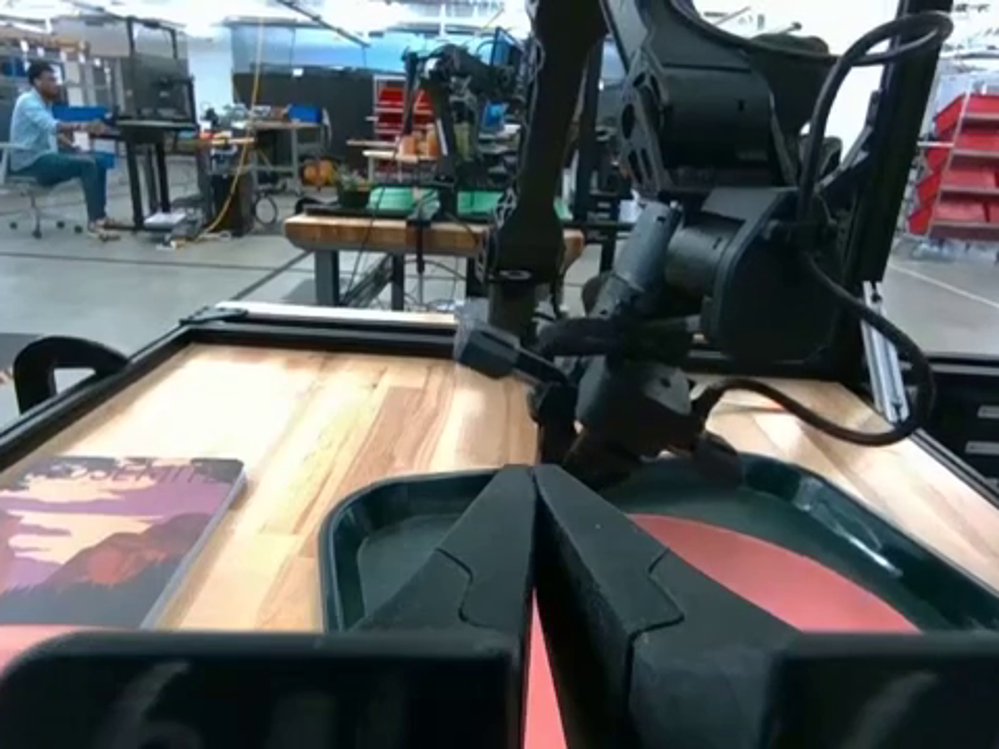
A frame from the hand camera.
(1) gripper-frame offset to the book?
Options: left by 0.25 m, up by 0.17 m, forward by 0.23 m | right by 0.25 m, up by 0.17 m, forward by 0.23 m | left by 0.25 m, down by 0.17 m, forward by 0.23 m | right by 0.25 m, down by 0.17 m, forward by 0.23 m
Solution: left by 0.25 m, down by 0.17 m, forward by 0.23 m
